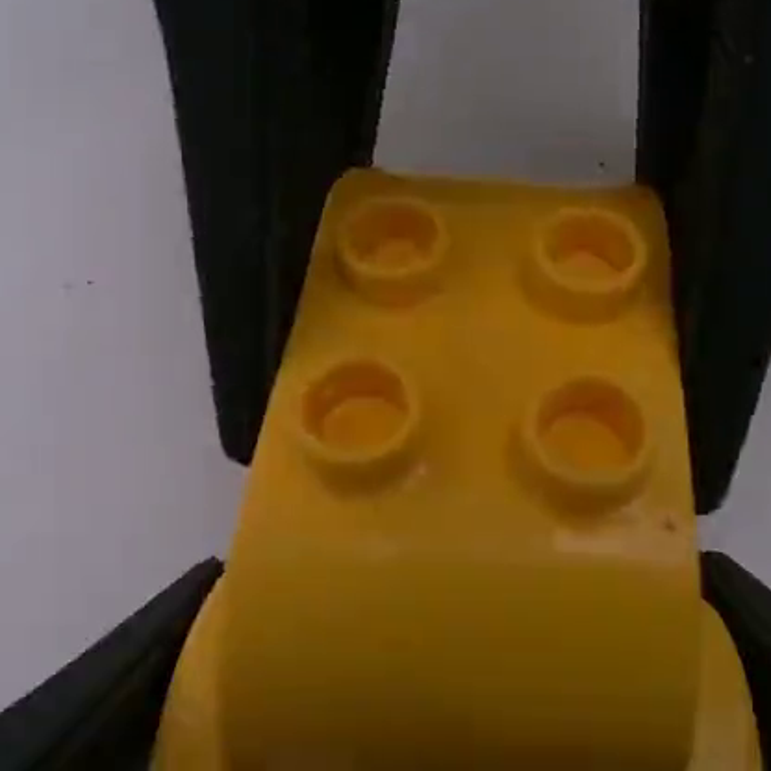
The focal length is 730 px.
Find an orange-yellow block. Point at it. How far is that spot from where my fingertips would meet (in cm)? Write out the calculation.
Where the fingertips would meet: at (460, 596), depth: about 9.5 cm
Orange-yellow block: at (460, 584), depth: about 5.4 cm
Ahead = object depth - fingertip depth = 5.4 - 9.5 = -4.1 cm
Right of the fingertips: about 0.0 cm
Down from the fingertips: about -1.6 cm
Straight-line distance = sqrt(ahead^2 + right^2 + down^2) = sqrt((-4.1)^2 + 0.0^2 + (-1.6)^2) = 4.4 cm
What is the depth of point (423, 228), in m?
0.072
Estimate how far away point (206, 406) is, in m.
0.124
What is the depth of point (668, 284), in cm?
7.1
